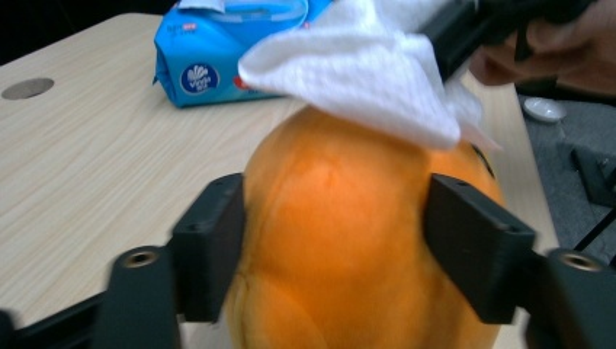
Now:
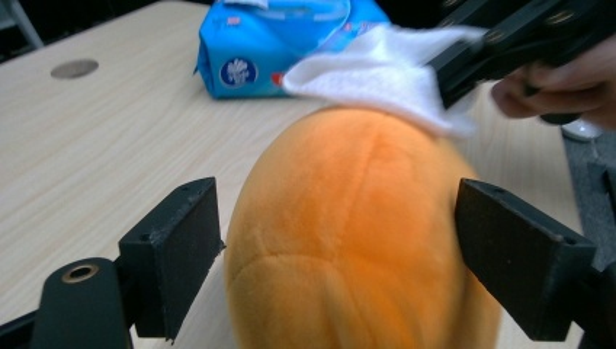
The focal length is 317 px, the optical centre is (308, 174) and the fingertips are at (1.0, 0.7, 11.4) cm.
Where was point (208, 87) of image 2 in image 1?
[170, 96]
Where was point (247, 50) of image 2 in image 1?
[206, 55]
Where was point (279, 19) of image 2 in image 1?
[236, 22]
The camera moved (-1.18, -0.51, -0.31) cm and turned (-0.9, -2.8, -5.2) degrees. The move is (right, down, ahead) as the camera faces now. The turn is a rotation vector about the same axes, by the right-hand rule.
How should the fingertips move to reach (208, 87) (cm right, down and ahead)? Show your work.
Same point in image 1: (170, 96)
Lens distortion: small
With the camera's turn undone = (170, 96) rotated by (0.9, 2.8, 5.2) degrees = (195, 81)
Disparity in x = 195 - 208 = -13 px
Pixels from centre = 195 - 308 = -113 px
Depth = (focal length * move right - pixels from centre * move ahead) / disparity = (317 * (-1.18) - (-113) * (-0.31)) / (-13) = (-374.06 - 35.03) / (-13) = -409.09 / (-13) = 31.5 cm
Right of the camera = (x - centre x) * depth / focal length = (208 - 308) * 31.5 / 317 = -9.9 cm
Down from the camera = (y - centre y) * depth / focal length = (87 - 174) * 31.5 / 317 = -8.6 cm
Offset = (right, down, depth) - fingertips = (-9.9, -8.6, 31.5) - (1.0, 0.7, 11.4) = (-10.9, -9.3, 20.1) cm
Would closing now pinch that exact spot? no
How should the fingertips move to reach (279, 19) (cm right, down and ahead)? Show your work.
Same point in image 1: (236, 22)
Lens distortion: small
With the camera's turn undone = (236, 22) rotated by (0.9, 2.8, 5.2) degrees = (266, 12)
Disparity in x = 266 - 279 = -13 px
Pixels from centre = 266 - 308 = -42 px
Depth = (focal length * move right - pixels from centre * move ahead) / disparity = (317 * (-1.18) - (-42) * (-0.31)) / (-13) = (-374.06 - 13.02) / (-13) = -387.08 / (-13) = 29.8 cm
Right of the camera = (x - centre x) * depth / focal length = (279 - 308) * 29.8 / 317 = -2.7 cm
Down from the camera = (y - centre y) * depth / focal length = (19 - 174) * 29.8 / 317 = -14.6 cm
Offset = (right, down, depth) - fingertips = (-2.7, -14.6, 29.8) - (1.0, 0.7, 11.4) = (-3.7, -15.3, 18.4) cm
Would closing now pinch that exact spot? no
